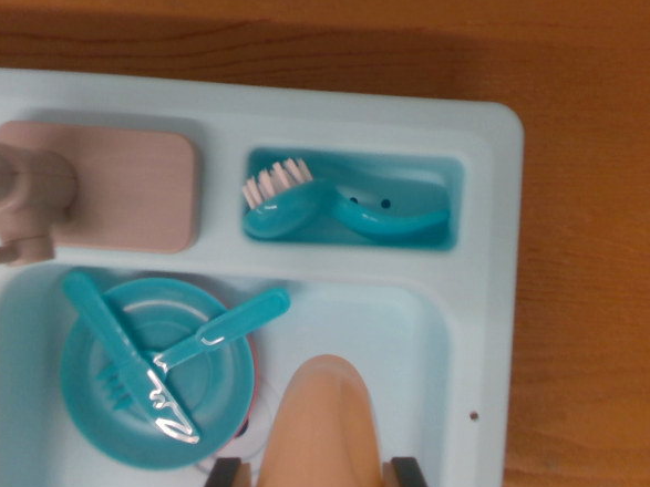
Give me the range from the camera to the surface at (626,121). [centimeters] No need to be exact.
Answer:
Relative to the camera, the surface at (626,121) sits at a depth of 38cm.
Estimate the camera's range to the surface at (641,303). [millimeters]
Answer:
The camera sees the surface at (641,303) at a depth of 384mm.
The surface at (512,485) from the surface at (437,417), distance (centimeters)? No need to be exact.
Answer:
The surface at (512,485) and the surface at (437,417) sit about 12cm from each other.
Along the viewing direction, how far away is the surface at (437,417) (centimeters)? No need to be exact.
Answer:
Looking through the camera, the surface at (437,417) is about 31cm away.
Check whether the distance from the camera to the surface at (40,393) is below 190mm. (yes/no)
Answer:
No.
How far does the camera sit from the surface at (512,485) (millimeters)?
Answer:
In camera coordinates, the surface at (512,485) has a depth of 394mm.
